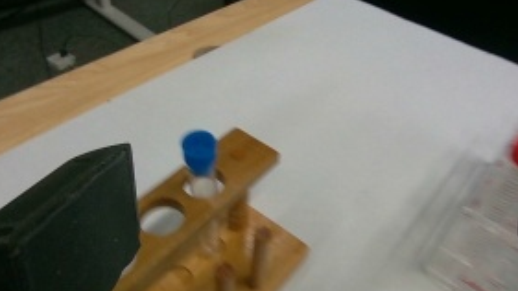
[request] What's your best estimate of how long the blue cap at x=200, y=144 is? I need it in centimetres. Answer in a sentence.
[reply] That's around 2.1 cm.
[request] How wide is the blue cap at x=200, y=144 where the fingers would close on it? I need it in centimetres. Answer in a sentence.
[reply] It measures about 1.4 cm.
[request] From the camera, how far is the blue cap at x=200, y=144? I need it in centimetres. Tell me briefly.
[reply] About 18.7 cm from the camera.
